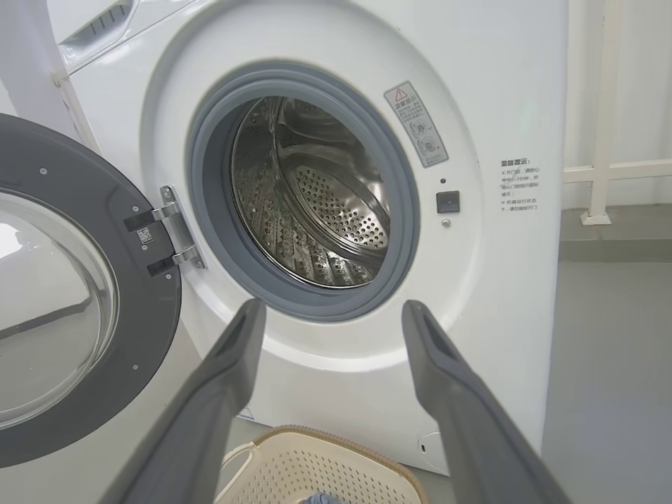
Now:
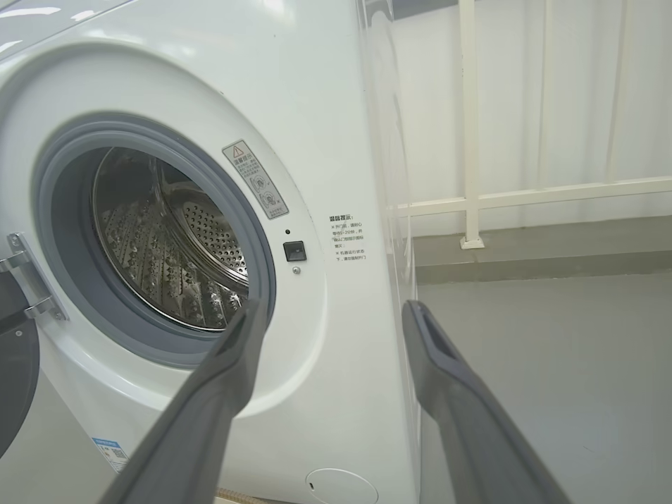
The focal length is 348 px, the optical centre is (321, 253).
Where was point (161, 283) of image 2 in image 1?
[276, 243]
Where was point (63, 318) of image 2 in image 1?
[202, 267]
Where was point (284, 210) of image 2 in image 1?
[444, 157]
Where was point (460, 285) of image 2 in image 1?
[577, 265]
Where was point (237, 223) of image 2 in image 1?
[389, 172]
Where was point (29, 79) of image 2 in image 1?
[195, 32]
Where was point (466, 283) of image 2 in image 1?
[585, 264]
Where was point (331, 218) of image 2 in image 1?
[503, 163]
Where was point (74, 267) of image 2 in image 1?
[216, 218]
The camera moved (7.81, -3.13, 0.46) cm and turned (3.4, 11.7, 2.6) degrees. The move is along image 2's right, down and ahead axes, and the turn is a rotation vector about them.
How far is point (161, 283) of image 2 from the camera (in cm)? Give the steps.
Match in image 1: (276, 243)
Lens distortion: small
With the camera's turn undone = (276, 243) rotated by (-3.4, -11.7, -2.6) degrees = (201, 268)
Shift in x = 201 - 161 = 40 px
Pixels from centre = 201 - 321 = -120 px
Depth = (focal length * move right - pixels from centre * move ahead) / shift = (348 * 7.81 - (-120) * 0.46) / 40 = (2717.88 - (-55.2)) / 40 = 2773.08 / 40 = 69.3 cm
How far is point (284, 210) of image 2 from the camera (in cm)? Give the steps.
Match in image 1: (444, 157)
Lens distortion: small
With the camera's turn undone = (444, 157) rotated by (-3.4, -11.7, -2.6) degrees = (364, 179)
Shift in x = 364 - 284 = 80 px
Pixels from centre = 364 - 321 = 43 px
Depth = (focal length * move right - pixels from centre * move ahead) / shift = (348 * 7.81 - 43 * 0.46) / 80 = (2717.88 - 19.78) / 80 = 2698.1 / 80 = 33.7 cm
